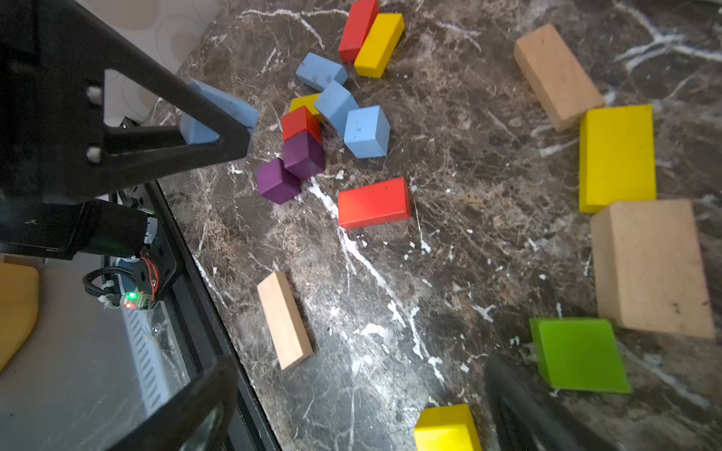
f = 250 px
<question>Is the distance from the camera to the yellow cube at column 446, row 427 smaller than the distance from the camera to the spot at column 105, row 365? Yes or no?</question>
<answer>Yes.</answer>
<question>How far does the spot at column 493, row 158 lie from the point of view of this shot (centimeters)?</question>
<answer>About 19.3 centimeters.</answer>
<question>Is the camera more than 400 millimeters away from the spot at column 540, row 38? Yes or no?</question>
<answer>No.</answer>
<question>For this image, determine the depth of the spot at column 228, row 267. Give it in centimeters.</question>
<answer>About 28.5 centimeters.</answer>
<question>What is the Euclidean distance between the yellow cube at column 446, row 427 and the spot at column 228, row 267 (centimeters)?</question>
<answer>About 25.1 centimeters.</answer>
